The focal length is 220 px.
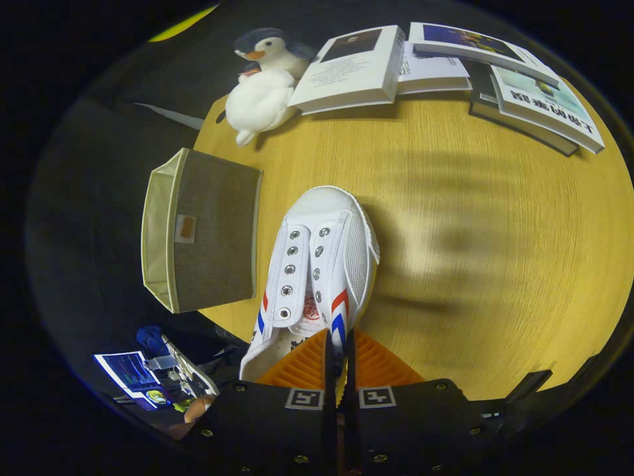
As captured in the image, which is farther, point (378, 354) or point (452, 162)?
point (452, 162)

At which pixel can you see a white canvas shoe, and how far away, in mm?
(324, 258), 147 mm

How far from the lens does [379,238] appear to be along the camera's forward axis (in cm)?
26.9

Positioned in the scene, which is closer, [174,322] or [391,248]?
[391,248]

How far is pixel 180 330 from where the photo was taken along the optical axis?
3.189 feet

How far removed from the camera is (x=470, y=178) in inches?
8.05

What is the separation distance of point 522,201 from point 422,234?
0.465 feet

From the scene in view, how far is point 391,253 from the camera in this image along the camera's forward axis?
0.850 ft

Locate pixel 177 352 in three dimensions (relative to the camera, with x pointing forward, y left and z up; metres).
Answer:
(0.718, 0.681, -0.593)

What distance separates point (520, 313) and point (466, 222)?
151 millimetres

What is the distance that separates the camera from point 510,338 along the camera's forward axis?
6.18 inches

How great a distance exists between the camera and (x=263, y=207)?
0.39 metres

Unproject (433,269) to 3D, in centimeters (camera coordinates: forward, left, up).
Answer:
(22.8, -13.7, -4.2)

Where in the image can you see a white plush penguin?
[265, 86]

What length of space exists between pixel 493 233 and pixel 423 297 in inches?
4.87

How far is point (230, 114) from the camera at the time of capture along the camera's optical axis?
32.5cm

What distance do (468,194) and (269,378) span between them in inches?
10.79

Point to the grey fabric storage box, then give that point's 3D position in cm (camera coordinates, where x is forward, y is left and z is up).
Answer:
(202, 231), at (29.0, 17.0, 1.2)

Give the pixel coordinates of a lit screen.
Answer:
(133, 373)

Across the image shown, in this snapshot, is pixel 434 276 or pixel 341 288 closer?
pixel 341 288

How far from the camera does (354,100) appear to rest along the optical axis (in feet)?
0.73

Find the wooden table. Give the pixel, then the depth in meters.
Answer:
[493,251], 0.188 meters
